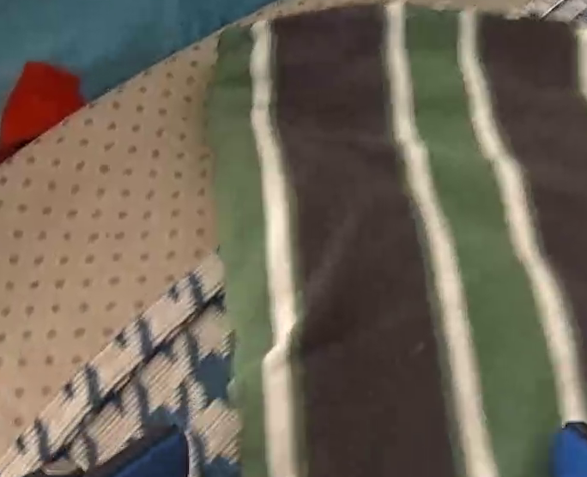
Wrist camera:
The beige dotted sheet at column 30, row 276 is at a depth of 20 centimeters.
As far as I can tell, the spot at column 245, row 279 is 18 centimeters from the camera.
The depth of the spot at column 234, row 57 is 23 centimeters.
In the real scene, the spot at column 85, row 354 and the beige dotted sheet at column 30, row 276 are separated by 4 centimeters, point to point.
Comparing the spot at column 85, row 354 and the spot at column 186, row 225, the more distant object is the spot at column 186, row 225.
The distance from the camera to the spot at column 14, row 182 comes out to 21 centimeters.
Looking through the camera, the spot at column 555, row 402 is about 16 centimeters away.
